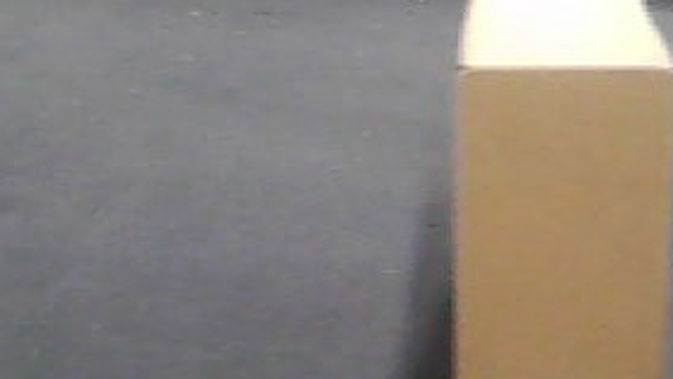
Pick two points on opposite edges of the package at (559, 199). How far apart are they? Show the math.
Real size ~ 5.4 cm
Opposite edges: (453, 194), (672, 205)
Apparent size = sqrt((672 - 453)**2 + (205 - 194)**2) = 219 px
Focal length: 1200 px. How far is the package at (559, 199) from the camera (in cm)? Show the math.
Depth = focal length * real size / apparent size = 1200 * 5.4 / 219 = 29.6 cm
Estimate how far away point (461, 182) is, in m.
0.29
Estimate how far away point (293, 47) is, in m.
0.83
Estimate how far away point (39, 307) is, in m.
0.47
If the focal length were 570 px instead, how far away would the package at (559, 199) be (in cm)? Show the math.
Depth = focal length * real size / apparent size = 570 * 5.4 / 219 = 14.1 cm
